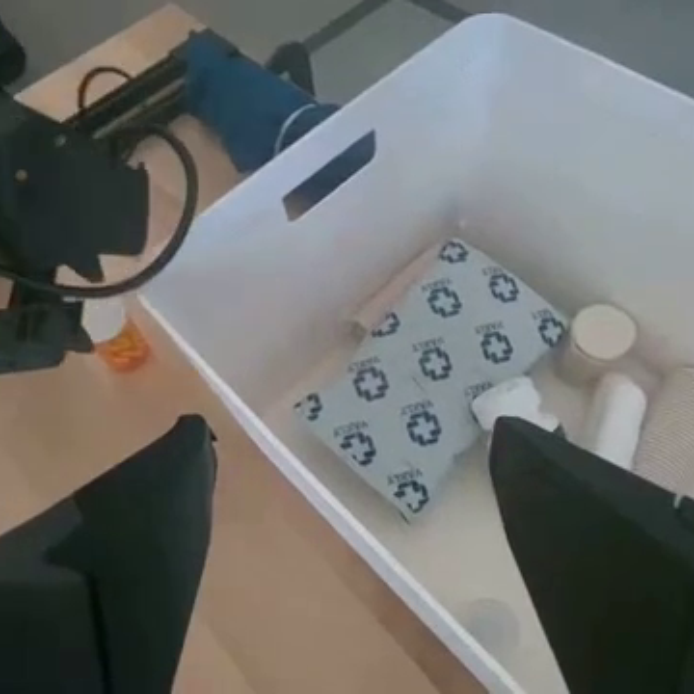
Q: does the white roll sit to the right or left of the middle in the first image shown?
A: right
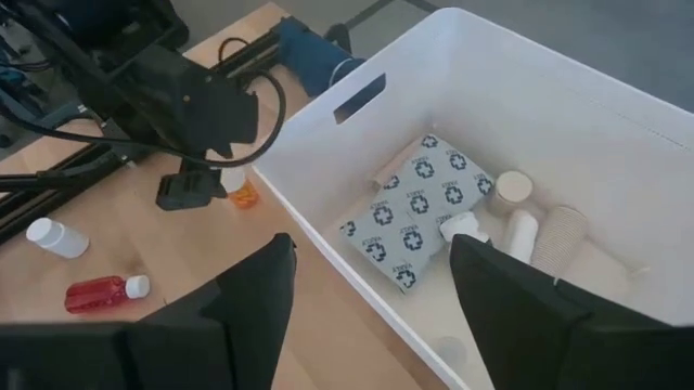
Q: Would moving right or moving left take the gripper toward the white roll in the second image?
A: right
